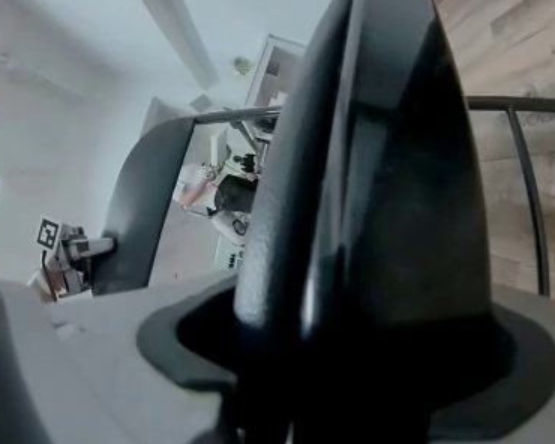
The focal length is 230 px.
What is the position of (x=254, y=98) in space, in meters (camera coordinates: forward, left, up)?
(1.291, 0.176, 0.747)

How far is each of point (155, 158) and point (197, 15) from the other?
4.743 feet

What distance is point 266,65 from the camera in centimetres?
125.1

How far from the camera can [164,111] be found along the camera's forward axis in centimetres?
278.6

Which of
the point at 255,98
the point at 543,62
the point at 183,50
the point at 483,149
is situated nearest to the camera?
the point at 543,62

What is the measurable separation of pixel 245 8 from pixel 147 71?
165.5 cm

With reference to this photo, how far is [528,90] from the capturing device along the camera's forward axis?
0.697 feet

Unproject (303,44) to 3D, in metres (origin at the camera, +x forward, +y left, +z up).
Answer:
(1.214, -0.114, 1.169)

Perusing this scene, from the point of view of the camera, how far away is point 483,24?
0.284 metres

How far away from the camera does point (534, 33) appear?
0.513 ft

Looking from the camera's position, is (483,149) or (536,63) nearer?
(536,63)

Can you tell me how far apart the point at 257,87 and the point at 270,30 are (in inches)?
16.06

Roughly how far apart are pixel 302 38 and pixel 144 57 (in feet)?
5.136

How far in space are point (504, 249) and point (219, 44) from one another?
210.2 centimetres

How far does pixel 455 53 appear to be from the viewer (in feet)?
1.364

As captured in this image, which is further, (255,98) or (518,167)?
(255,98)

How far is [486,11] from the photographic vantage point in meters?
0.260

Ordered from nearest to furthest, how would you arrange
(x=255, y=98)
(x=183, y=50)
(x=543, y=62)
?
(x=543, y=62), (x=255, y=98), (x=183, y=50)

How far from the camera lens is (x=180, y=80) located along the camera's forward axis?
2139 mm

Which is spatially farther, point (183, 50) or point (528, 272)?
point (183, 50)

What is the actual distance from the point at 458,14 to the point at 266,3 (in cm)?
102.5

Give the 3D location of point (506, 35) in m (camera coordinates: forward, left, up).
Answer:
(0.227, -0.512, 0.410)

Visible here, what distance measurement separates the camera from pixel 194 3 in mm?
1038
